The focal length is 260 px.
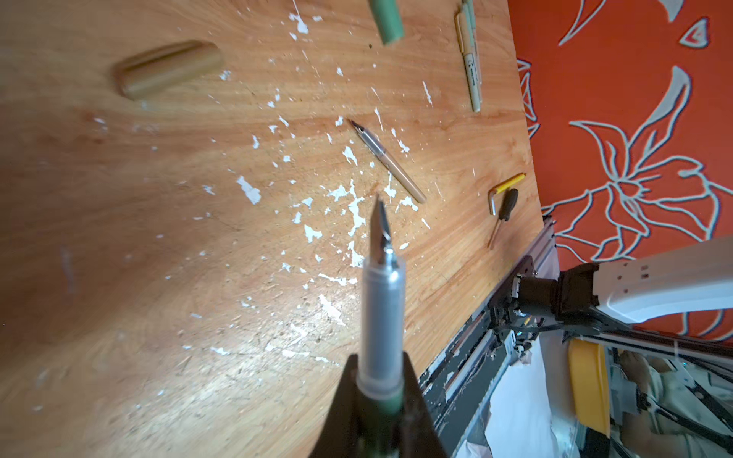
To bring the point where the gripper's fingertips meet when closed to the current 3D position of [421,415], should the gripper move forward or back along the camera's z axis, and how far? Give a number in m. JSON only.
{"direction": "back", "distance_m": 0.033}

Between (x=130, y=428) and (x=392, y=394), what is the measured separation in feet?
0.535

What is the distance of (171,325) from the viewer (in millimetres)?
150

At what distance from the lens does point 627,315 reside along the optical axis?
0.330m

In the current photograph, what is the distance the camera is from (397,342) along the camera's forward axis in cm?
6.5

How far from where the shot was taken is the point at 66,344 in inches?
4.87

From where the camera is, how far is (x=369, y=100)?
265mm

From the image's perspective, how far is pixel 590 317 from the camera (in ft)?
1.205

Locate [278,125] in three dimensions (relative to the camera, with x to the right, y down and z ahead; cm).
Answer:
(-7.3, -6.9, 19.9)

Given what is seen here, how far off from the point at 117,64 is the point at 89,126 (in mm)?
36

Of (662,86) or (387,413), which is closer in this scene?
(387,413)

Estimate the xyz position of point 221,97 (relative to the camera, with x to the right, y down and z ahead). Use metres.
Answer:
(-0.102, -0.078, 0.173)

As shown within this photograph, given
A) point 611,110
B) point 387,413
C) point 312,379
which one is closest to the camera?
point 387,413

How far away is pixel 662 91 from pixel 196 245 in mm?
782

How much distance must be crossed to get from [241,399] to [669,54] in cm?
80.6

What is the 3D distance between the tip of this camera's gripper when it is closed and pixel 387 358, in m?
0.035

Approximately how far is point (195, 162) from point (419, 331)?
0.263 metres

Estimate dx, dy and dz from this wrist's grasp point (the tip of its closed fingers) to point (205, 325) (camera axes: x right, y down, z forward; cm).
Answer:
(-10.4, 1.1, 6.6)

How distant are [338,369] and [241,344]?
0.285 feet

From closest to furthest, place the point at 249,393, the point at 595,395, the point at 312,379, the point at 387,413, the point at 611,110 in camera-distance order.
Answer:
the point at 387,413, the point at 249,393, the point at 312,379, the point at 611,110, the point at 595,395

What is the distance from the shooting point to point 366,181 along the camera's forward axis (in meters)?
0.256

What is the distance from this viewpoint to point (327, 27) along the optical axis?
235mm

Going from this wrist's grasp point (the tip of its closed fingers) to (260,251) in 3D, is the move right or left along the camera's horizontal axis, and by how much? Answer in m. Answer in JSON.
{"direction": "left", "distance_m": 0.080}

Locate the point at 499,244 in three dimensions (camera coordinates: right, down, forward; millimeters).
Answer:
(220, 40, 448)

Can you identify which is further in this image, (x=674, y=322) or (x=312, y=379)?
(x=674, y=322)

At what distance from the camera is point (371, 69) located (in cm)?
27.0

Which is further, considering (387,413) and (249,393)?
(249,393)
